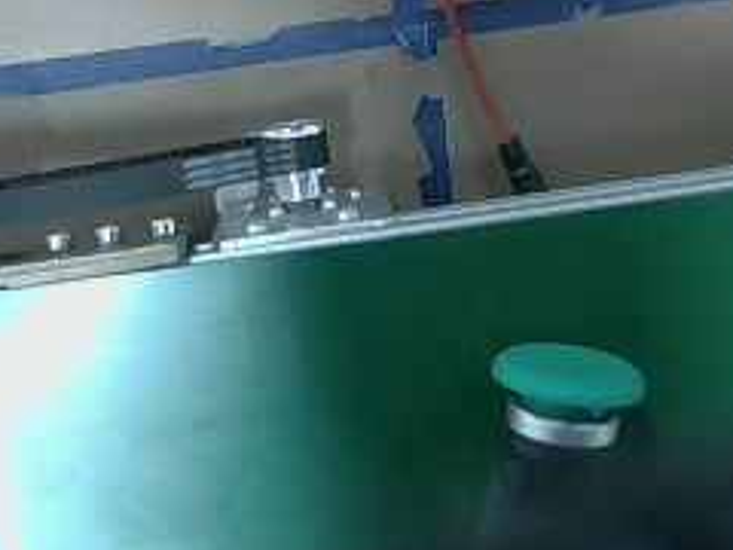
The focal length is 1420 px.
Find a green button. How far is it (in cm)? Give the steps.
Pixel: (566, 380)
Opposite edges: (496, 380), (642, 380)
Apparent size = 642 − 496 = 146 px
True size ≈ 3.9 cm
Depth = focal length × true size ÷ apparent size = 1420 × 3.9 ÷ 146 = 37.9 cm
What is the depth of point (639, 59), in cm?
43.3
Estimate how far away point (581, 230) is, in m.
0.372
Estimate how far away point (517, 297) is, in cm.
37.6
